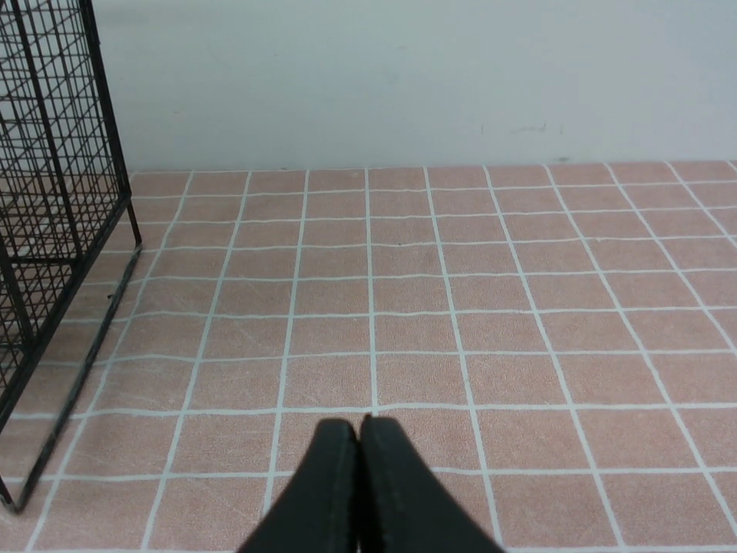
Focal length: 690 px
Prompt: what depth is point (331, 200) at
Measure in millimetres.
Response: around 550 mm

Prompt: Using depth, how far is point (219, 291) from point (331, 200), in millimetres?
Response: around 139 mm

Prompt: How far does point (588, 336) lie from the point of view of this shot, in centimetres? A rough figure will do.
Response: around 41 cm

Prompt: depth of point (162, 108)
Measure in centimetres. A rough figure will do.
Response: around 57 cm

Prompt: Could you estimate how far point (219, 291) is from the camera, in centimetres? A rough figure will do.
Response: around 45 cm

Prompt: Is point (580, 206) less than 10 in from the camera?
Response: no

